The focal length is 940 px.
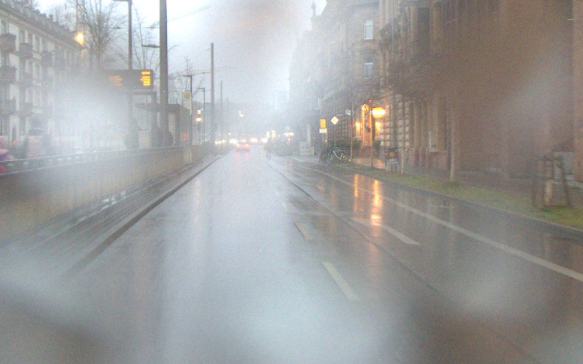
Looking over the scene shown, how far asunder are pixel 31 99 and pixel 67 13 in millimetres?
6085

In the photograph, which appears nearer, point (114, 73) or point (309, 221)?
point (114, 73)

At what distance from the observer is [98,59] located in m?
21.2

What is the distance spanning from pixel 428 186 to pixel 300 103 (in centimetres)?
4143

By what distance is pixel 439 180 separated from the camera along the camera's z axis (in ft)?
115

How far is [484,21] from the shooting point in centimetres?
4466

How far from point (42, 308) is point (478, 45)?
31.9m

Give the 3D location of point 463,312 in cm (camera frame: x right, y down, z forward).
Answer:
(158, 114, 879)

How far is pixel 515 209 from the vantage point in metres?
22.2

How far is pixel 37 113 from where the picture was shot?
51.1ft

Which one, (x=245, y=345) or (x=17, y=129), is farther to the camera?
(x=17, y=129)

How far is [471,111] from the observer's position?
4469cm

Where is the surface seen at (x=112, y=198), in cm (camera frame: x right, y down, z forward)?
(-347, 32, 1812)

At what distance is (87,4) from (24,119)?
595 cm

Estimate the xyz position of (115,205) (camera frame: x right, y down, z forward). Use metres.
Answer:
(-3.39, 0.43, 18.07)

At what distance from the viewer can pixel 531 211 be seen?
21.0m

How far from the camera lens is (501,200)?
25334 mm

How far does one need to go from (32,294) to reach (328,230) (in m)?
63.3

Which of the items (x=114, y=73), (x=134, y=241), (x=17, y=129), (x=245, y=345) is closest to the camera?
(x=245, y=345)

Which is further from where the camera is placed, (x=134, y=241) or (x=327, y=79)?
(x=327, y=79)

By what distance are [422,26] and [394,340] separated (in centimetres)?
4415

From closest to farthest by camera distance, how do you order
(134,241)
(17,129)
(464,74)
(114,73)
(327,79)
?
(134,241), (17,129), (114,73), (464,74), (327,79)

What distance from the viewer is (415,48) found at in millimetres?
49830
